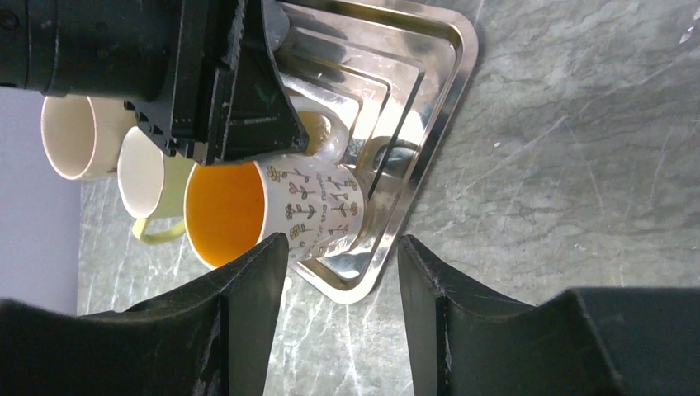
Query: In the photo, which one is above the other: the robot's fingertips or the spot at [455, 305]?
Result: The robot's fingertips
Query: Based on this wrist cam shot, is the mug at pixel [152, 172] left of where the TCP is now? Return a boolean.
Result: True
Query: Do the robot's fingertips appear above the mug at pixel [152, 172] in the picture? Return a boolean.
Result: False
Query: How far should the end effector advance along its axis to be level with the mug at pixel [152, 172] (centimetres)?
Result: Roughly 14.0 centimetres
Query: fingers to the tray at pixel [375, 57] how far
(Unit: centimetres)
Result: Roughly 22.3 centimetres
